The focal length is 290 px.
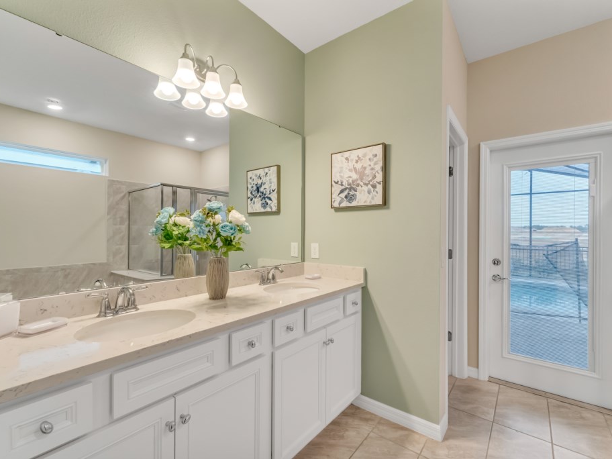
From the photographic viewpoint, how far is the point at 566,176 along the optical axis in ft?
7.18

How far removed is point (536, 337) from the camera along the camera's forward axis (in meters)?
2.31

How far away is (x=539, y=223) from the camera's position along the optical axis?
2.30 m

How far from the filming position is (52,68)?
118 centimetres

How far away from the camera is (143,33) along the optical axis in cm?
142

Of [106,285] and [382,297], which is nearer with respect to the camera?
[106,285]

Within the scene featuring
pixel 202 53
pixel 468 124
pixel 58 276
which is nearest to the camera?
pixel 58 276

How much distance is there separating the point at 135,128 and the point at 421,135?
1594mm

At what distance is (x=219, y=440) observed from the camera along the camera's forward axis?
3.67ft

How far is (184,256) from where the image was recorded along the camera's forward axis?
5.12 ft

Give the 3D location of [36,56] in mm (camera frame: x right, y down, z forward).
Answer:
(-1050, -676, 1142)

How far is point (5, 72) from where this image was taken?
1.07 metres

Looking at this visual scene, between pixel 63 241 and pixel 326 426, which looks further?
pixel 326 426

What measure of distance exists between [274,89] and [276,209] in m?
0.87

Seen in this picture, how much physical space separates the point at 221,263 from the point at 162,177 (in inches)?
21.2

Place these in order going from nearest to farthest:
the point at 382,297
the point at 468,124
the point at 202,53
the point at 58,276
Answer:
1. the point at 58,276
2. the point at 202,53
3. the point at 382,297
4. the point at 468,124

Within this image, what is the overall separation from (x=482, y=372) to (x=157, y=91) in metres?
3.10

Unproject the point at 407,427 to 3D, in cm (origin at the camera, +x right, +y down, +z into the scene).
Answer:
(64, 125, 185)

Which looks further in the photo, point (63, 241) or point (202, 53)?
point (202, 53)

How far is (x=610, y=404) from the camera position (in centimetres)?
202

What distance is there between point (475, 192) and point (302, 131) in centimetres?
155

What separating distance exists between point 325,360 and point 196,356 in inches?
34.4

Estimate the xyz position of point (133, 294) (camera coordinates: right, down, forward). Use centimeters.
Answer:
(-77, 29, 131)
